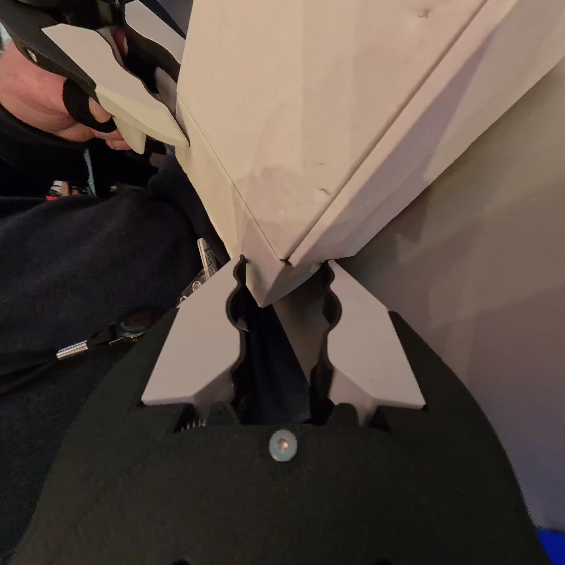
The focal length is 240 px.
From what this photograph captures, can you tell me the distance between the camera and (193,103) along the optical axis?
0.488 ft

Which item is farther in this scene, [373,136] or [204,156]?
[204,156]

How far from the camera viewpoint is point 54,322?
16.8cm

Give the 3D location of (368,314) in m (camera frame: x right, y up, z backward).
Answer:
(0.033, -0.012, -0.091)

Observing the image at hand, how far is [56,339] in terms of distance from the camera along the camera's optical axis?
0.16m

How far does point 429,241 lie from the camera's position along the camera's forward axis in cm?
11.7

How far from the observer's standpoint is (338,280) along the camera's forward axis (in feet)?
0.36

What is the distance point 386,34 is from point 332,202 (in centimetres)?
4.5

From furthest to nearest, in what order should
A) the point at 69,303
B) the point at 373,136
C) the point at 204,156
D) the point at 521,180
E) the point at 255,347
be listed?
the point at 255,347 > the point at 69,303 > the point at 204,156 > the point at 521,180 > the point at 373,136

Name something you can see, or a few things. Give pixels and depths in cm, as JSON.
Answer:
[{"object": "badge clip", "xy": [208, 259], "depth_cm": 18.3}]

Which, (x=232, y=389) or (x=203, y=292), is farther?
(x=203, y=292)

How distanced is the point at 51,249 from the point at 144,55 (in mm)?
166

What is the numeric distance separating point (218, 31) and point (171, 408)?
16.3cm

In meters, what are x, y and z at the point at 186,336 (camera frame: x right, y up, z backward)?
(-0.033, -0.018, -0.080)

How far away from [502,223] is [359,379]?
0.298 feet

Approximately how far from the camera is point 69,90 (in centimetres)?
16.1

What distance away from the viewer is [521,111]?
3.50 inches

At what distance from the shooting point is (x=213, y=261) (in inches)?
7.45
